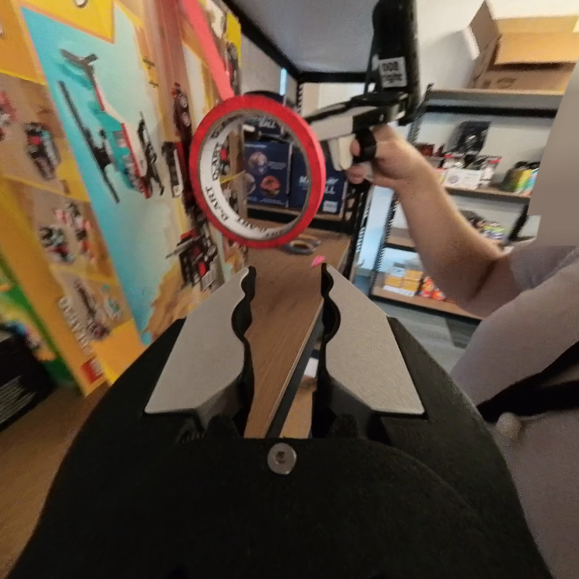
Say which is more distant from the camera: the surface at <575, 306> or the surface at <137, 215>.
Answer: The surface at <575, 306>.
Say which is more distant from the camera: the surface at <514, 281> or the surface at <506, 77>.
Answer: The surface at <506, 77>.
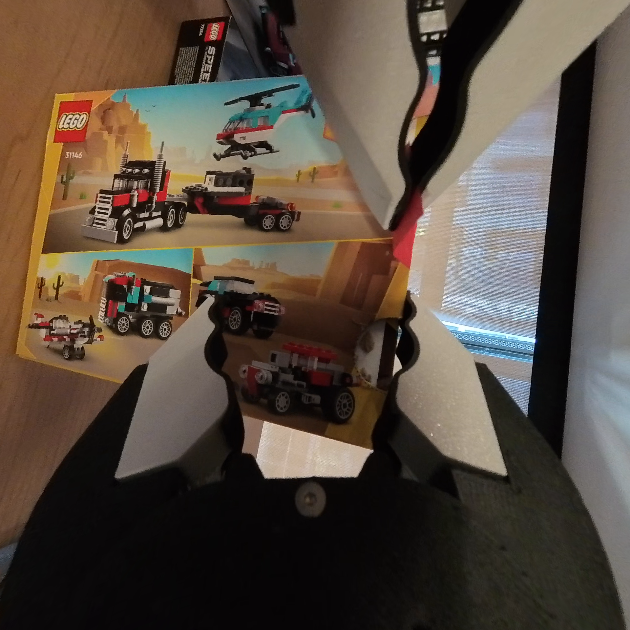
Say which is more distant from the camera: the surface at <490, 115> or the surface at <344, 290>.
Answer: The surface at <344, 290>.
Say which is more distant from the camera: the surface at <624, 176> or the surface at <262, 5>.
Answer: The surface at <624, 176>.
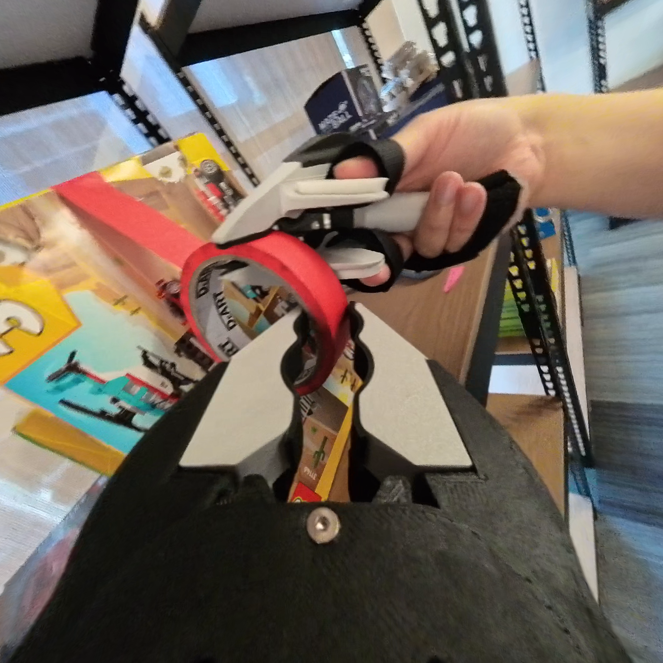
Say which is more distant from the camera: the surface at <496, 334> or the surface at <594, 445>.
Answer: The surface at <594, 445>.
Say which is more distant from the camera: the surface at <154, 378> or the surface at <197, 422>.
Answer: The surface at <154, 378>.
